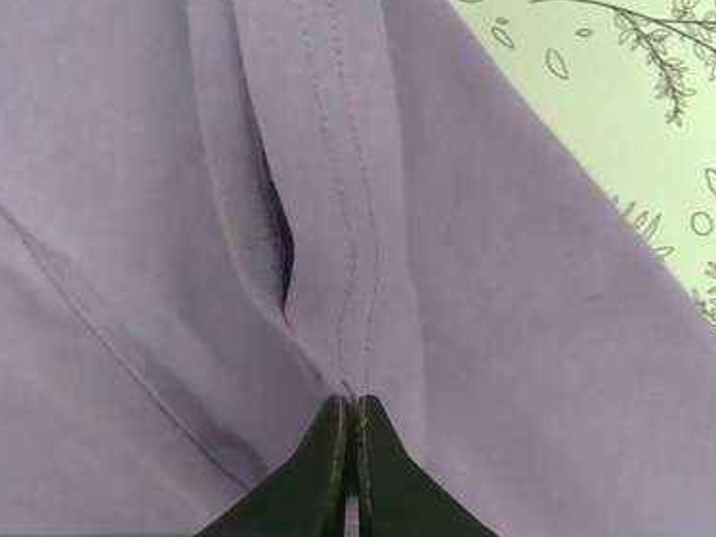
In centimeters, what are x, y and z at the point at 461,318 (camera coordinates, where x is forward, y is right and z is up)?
(20.4, 2.8, -1.4)

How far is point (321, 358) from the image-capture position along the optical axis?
163mm

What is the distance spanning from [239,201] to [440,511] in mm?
105

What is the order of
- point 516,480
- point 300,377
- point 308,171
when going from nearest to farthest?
point 308,171
point 300,377
point 516,480

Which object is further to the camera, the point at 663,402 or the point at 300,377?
the point at 663,402

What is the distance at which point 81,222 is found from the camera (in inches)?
7.73

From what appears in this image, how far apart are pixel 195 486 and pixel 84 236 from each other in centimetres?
7.2

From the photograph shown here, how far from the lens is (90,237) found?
19.6cm

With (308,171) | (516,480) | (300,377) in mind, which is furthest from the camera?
(516,480)

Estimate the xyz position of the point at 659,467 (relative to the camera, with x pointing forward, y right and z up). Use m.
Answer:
(0.206, 0.085, -0.056)

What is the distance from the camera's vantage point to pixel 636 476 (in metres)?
0.206

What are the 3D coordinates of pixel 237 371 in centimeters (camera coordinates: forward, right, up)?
(19.1, -3.1, -2.6)

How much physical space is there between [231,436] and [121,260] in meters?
0.054

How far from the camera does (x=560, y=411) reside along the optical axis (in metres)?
0.206

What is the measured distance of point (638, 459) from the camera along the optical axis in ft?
0.676

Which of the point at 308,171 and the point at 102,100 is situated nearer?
the point at 308,171

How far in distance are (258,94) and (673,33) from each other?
0.385ft

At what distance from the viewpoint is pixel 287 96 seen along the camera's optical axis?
0.163 metres

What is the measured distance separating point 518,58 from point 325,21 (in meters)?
0.067

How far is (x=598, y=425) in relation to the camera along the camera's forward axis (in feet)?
0.676

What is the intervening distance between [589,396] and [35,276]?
0.152 metres

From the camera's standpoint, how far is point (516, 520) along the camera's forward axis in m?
0.204
